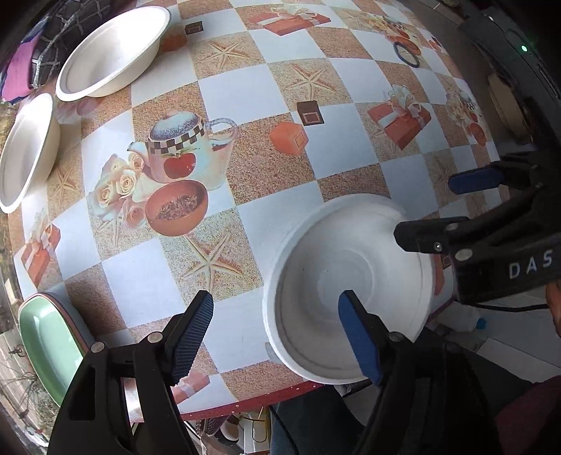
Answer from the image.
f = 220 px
From the lens, the white bowl seen at 336,280 is about 16 cm away.
The tablecloth seen at 245,94 lies at roughly 15 cm from the camera.
The white bowl seen at 336,280 and the spot at pixel 200,89 sit about 20 cm from each other.
The camera is separated from the spot at pixel 200,89 by 14 cm.
